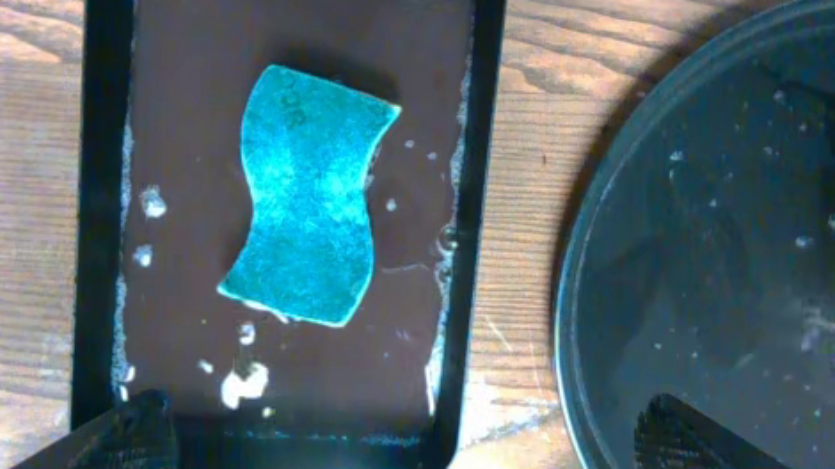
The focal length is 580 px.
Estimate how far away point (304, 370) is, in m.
0.314
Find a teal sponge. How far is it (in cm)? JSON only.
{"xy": [308, 190], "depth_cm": 28.4}
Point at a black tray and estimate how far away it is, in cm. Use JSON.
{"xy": [723, 254], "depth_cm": 32.8}
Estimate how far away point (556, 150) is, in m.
0.319
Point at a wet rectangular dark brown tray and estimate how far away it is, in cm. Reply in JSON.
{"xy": [119, 112], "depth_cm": 28.6}
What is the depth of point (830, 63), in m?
0.320
